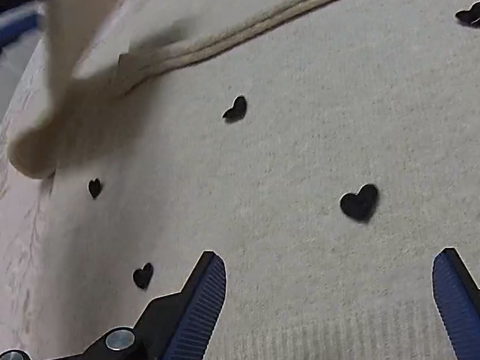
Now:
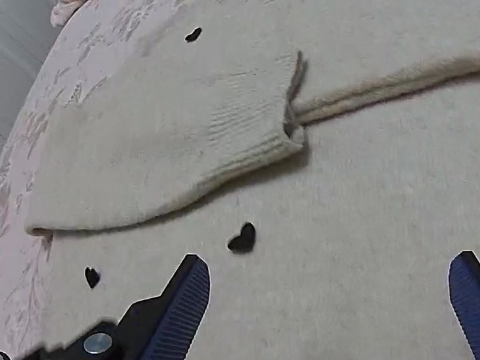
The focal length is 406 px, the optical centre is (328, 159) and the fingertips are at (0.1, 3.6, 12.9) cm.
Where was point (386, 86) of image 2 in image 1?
out of view
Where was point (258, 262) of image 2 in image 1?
[250, 124]
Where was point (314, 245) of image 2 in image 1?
[298, 97]
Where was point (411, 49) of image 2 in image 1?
out of view
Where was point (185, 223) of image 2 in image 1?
[182, 116]
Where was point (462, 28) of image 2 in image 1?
out of view
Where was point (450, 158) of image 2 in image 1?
[404, 19]
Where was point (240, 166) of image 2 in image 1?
[230, 60]
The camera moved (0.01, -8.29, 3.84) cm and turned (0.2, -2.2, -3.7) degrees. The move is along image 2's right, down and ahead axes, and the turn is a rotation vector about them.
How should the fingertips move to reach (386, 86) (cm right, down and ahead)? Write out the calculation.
In image 1: out of view, so can't triangulate
Depth by eye ≈ 23.5 cm
Right of the camera = (x - centre x) · depth / focal length = (386 - 328) · 23.5 / 406 = 3.4 cm
Down from the camera = (y - centre y) · depth / focal length = (86 - 159) · 23.5 / 406 = -4.2 cm
Offset = (right, down, depth) - fingertips = (3.4, -4.2, 23.5) - (0.1, 3.6, 12.9) = (3.3, -7.8, 10.6) cm
If I closed now, would that point be between the fingertips? no
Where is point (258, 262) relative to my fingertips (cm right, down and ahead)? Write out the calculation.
In image 1: (250, 124)
Lens distortion: small
With the camera's turn undone = (250, 124) rotated by (-0.2, 2.2, 3.7) degrees = (268, 121)
Parallax in y = 121 - 262 = -141 px
Pixels from centre = 121 - 159 = -38 px
Depth = (focal length · move down - pixels from centre · move ahead) / parallax = (406 · (-8.29) - (-38) · 3.84) / (-141) = (-3365.74 - (-145.92)) / (-141) = -3219.82 / (-141) = 22.8 cm
Right of the camera ≈ -4.1 cm
Down from the camera ≈ 6.0 cm
Offset = (right, down, depth) - fingertips = (-4.1, 6.0, 22.8) - (0.1, 3.6, 12.9) = (-4.2, 2.4, 9.9) cm
If I closed now, would that point be between the fingertips? no
